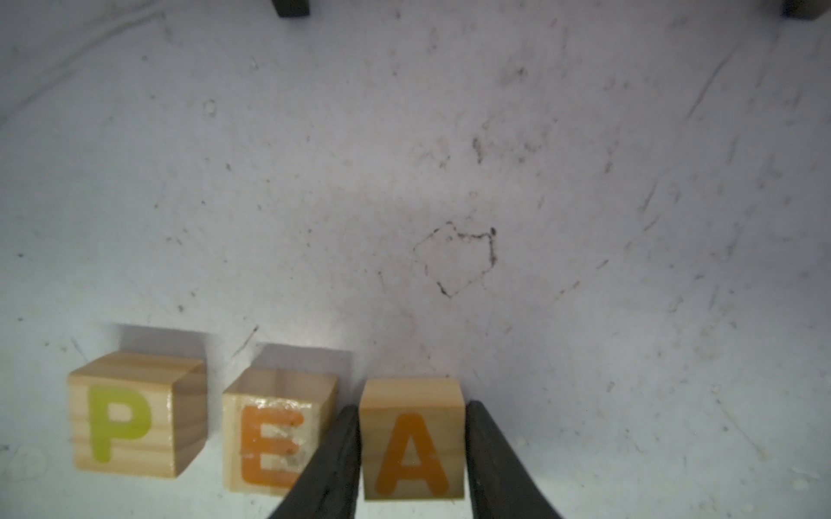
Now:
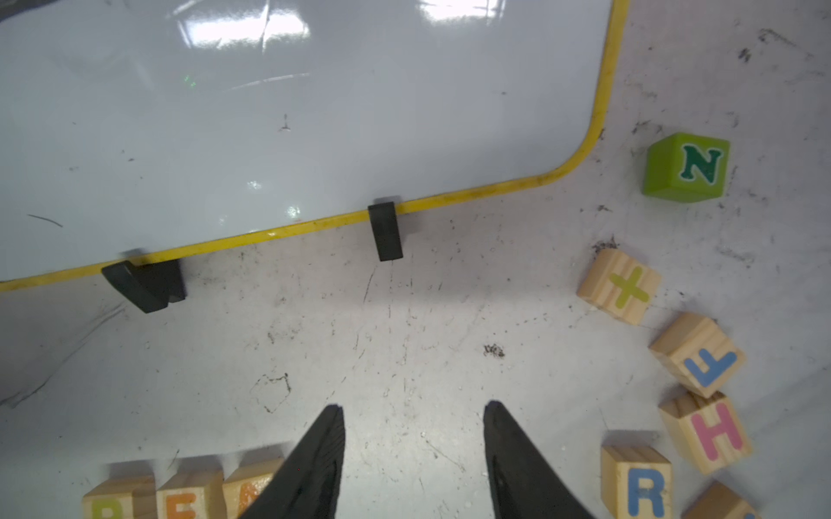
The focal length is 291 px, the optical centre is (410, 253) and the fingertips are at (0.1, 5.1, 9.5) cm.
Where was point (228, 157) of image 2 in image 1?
out of view
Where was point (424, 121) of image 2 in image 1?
out of view
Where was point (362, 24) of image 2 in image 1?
out of view
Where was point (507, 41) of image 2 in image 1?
out of view
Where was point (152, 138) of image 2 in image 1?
out of view
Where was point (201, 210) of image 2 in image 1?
out of view
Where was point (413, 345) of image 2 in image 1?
[756, 229]
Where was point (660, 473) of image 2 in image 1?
out of view
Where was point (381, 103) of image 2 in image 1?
out of view
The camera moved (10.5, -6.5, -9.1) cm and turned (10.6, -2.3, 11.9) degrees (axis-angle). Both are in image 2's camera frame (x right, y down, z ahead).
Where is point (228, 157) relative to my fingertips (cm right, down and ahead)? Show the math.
In image 1: out of view, so can't triangulate
Depth by eye ~ 13.1 cm
Right of the camera ~ -8.2 cm
Down from the camera ~ -4.0 cm
From the fingertips = (right, down, depth) - fingertips = (-8.2, -4.0, 13.1) - (0.1, 5.1, 9.5) = (-8.3, -9.1, 3.6) cm
If I closed now, would that point be between the fingertips? no
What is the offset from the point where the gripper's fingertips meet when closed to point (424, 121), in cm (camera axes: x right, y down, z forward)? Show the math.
In image 1: out of view, so can't triangulate
Depth by eye ~ 12.7 cm
Right of the camera ~ 0.6 cm
Down from the camera ~ -5.4 cm
From the fingertips = (right, down, depth) - fingertips = (0.6, -5.4, 12.7) - (0.1, 5.1, 9.5) = (0.5, -10.5, 3.2) cm
If I closed now, would that point be between the fingertips? no
